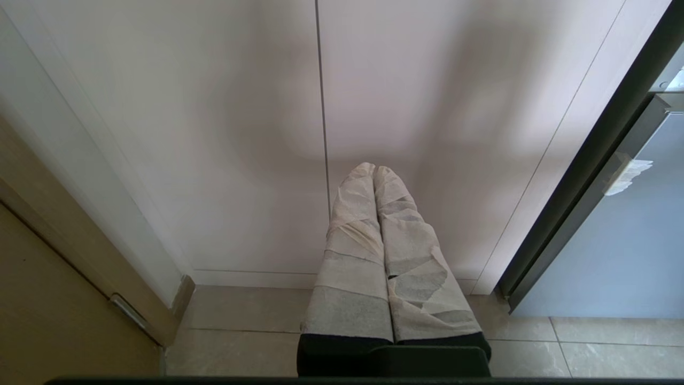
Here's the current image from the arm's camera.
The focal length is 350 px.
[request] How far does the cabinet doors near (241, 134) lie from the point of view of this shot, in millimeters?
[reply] Roughly 734 millimeters from the viewpoint.
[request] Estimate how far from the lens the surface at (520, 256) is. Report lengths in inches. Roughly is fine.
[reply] Approximately 41 inches.
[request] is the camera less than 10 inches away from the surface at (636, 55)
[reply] No
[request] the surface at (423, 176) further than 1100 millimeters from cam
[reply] No
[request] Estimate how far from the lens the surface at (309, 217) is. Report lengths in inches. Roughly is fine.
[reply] Roughly 37 inches.
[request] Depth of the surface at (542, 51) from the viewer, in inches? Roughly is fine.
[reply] Maybe 23 inches.
